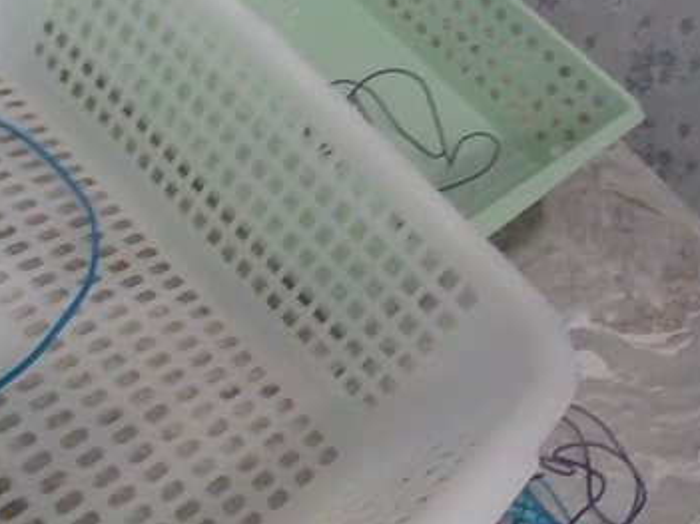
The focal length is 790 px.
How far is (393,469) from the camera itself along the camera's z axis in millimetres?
297

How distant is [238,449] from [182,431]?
0.02m

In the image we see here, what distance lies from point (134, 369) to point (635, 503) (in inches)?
10.06

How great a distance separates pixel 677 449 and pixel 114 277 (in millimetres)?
314

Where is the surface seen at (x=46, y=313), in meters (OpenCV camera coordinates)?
(-0.123, 0.021, 0.322)

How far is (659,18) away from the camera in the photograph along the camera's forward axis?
2.116 ft

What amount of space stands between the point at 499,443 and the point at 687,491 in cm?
22.4

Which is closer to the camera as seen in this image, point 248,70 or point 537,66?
point 248,70

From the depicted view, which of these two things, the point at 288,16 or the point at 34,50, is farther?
the point at 288,16

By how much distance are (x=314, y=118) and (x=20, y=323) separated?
14.3 cm

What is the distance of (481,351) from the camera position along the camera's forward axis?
0.30 meters

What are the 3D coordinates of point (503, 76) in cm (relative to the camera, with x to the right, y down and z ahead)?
(10.6, -12.8, 53.4)

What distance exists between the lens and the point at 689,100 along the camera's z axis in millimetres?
651

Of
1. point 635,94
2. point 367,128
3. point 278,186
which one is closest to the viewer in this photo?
point 367,128

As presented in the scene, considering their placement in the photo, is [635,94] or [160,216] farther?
[635,94]

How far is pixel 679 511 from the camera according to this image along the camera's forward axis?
15.87 inches

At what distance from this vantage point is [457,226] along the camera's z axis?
30.1cm

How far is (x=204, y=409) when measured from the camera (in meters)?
0.32

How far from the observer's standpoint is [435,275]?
1.009ft

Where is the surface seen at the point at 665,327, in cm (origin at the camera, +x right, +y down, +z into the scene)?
(20.2, 4.2, 49.6)

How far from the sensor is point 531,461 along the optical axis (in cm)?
24.6

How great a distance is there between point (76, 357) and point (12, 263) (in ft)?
0.17

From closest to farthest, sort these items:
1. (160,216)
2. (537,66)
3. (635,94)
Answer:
(160,216) → (537,66) → (635,94)
